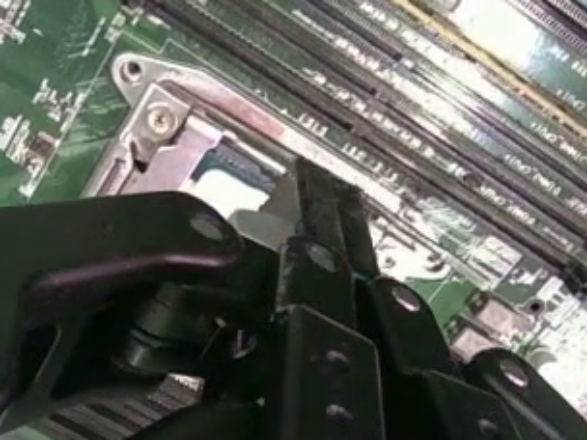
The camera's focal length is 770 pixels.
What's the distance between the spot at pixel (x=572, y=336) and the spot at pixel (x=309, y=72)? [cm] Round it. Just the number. 11
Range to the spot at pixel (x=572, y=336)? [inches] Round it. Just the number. 9
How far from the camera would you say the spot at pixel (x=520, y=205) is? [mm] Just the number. 203
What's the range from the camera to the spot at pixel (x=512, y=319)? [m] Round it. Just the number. 0.22
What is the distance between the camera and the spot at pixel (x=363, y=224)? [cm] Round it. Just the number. 15
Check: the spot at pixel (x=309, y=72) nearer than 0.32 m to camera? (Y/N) Y
